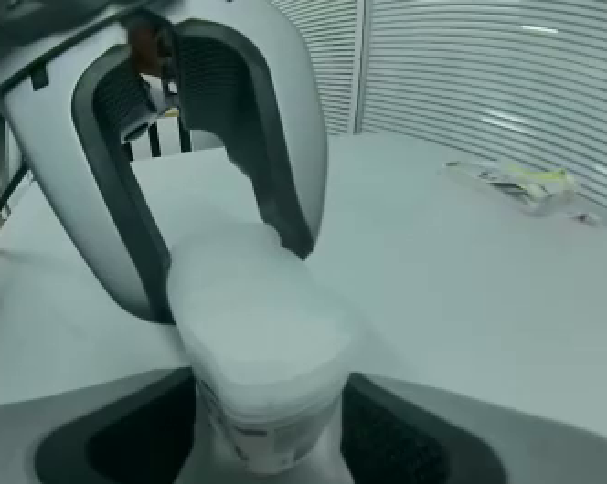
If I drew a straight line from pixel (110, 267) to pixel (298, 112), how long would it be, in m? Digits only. 0.10
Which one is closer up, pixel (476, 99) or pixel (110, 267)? pixel (110, 267)
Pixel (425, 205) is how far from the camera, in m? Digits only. 0.35
